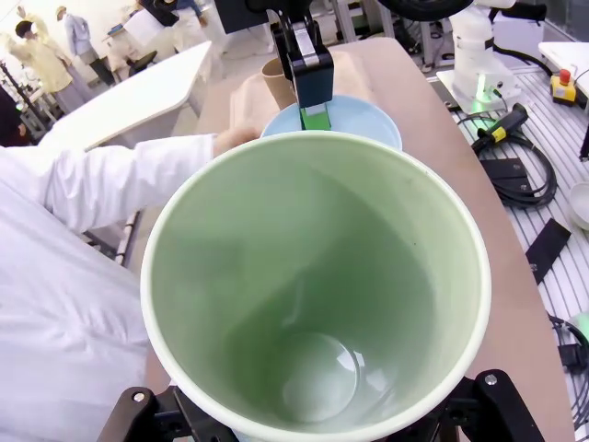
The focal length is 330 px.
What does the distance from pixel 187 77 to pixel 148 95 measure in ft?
0.602

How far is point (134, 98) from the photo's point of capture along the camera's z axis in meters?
1.228

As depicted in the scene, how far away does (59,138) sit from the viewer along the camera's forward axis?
1295 millimetres

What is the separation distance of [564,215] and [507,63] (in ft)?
2.189

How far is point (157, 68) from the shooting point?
4.513 feet

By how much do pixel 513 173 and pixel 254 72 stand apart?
30.34 inches

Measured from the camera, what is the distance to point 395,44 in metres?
0.841

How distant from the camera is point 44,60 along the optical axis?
7.143ft

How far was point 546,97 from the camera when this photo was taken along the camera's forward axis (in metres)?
0.756

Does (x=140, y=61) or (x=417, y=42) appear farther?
(x=140, y=61)

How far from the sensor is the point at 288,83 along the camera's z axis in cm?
55.1

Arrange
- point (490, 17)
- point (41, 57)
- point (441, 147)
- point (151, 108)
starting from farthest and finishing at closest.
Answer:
point (41, 57)
point (151, 108)
point (490, 17)
point (441, 147)

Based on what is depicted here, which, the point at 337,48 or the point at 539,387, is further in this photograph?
the point at 337,48

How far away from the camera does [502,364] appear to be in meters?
0.334

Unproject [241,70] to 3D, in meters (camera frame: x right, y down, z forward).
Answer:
(-0.518, -1.514, 2.991)

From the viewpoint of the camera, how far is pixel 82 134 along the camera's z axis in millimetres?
1194

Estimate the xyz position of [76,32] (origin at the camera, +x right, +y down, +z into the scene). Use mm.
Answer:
(-3054, -2714, 3413)

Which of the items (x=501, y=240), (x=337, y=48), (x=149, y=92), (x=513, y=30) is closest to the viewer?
(x=501, y=240)

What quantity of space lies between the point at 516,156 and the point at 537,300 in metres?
0.458

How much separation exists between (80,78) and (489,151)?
3490 mm

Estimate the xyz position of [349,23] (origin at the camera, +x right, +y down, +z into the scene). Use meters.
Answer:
(0.377, -1.413, 2.021)

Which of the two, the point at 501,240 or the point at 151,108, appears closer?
the point at 501,240

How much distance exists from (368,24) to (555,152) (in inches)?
92.68
